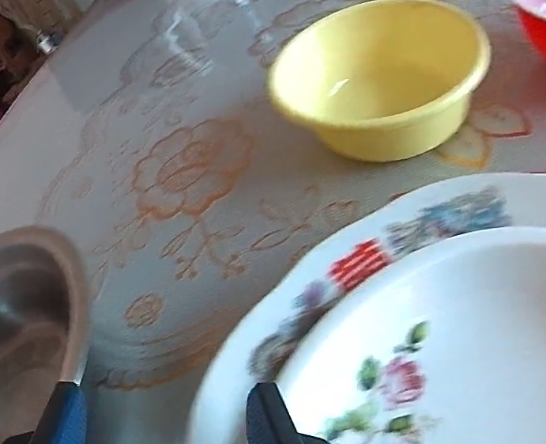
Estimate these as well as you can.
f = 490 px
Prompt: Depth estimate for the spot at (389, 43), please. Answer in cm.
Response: 26.0 cm.

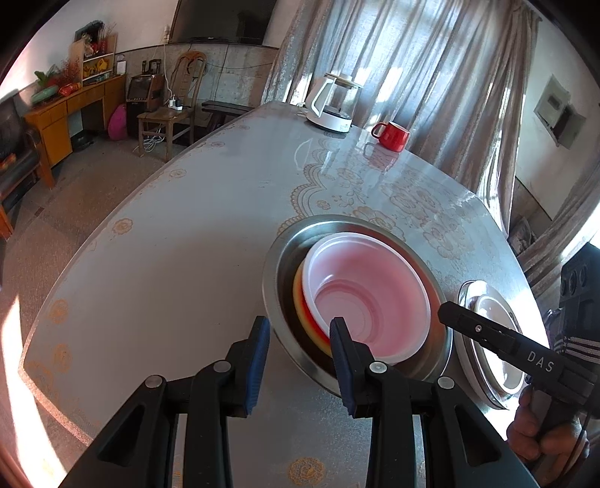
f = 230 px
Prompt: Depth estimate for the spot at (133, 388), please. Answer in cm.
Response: 12.0 cm.

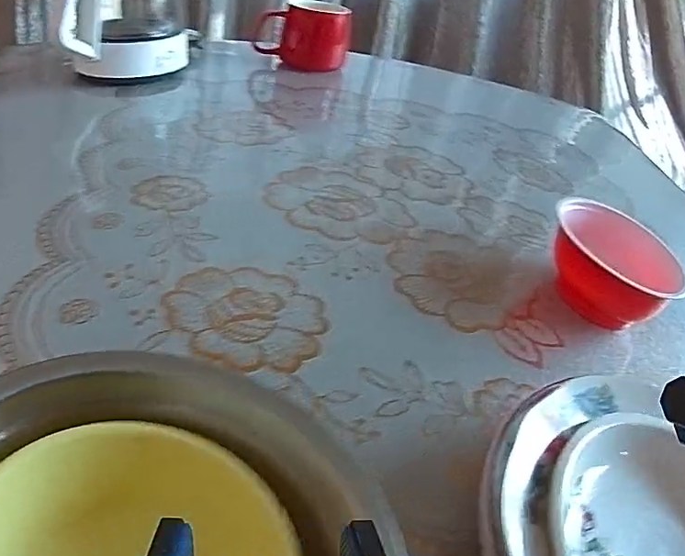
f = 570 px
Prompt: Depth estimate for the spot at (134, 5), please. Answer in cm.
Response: 54.6 cm.

